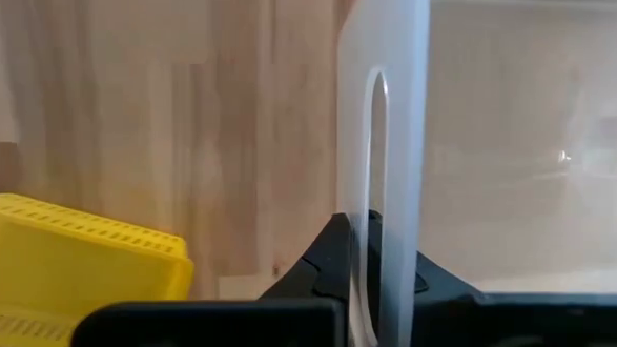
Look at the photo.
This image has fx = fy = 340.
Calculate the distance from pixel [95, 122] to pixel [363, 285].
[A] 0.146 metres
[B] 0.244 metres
B
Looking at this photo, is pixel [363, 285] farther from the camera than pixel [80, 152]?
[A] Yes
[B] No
B
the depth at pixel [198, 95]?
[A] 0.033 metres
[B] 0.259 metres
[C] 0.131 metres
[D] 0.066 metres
B
